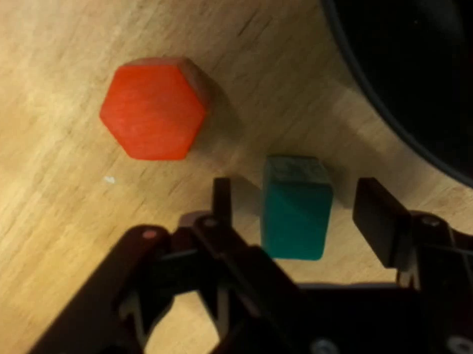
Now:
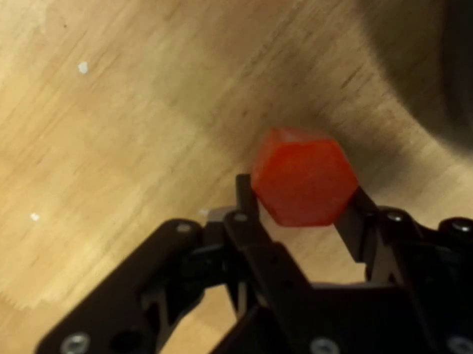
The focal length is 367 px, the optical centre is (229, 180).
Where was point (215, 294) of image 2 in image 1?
hidden
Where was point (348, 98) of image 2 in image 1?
[250, 45]
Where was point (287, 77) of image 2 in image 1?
[180, 22]
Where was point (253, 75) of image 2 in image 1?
[142, 21]
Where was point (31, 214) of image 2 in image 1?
out of view
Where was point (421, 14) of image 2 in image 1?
out of view
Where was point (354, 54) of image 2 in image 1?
out of view
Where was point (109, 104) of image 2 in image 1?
out of view
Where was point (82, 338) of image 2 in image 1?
on the gripper
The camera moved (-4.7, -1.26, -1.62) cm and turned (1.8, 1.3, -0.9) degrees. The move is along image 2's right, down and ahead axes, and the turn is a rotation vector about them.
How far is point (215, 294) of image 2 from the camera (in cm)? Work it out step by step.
Match in image 1: hidden, so can't triangulate
Estimated depth ≈ 20.3 cm
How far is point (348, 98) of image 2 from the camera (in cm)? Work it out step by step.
Match in image 1: (250, 45)
Lens distortion: small
Corrected for the turn = (250, 45) rotated by (-1.8, -1.3, 0.9) degrees = (243, 58)
Shift in x = 243 − 348 = -105 px
Pixels from centre = 243 − 229 = 14 px
Depth = (focal length × move right − pixels from centre × move ahead) ÷ shift = (367 × (-4.7) − 14 × (-1.62)) ÷ (-105) = (-1724.9 − (-22.68)) ÷ (-105) = -1702.22 ÷ (-105) = 16.2 cm
